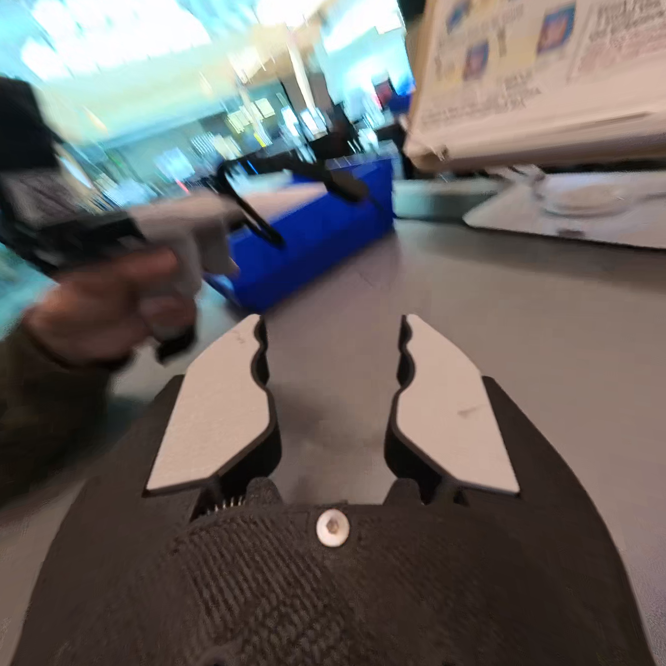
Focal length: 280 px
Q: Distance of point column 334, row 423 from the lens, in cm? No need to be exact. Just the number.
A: 21
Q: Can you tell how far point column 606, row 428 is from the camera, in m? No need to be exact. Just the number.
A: 0.15
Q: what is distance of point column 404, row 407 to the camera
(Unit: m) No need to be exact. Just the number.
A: 0.08
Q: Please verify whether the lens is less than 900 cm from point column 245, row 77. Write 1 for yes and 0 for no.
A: 1
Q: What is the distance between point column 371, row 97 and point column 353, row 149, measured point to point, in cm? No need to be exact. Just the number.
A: 168
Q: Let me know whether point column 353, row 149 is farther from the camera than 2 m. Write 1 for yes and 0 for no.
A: 1
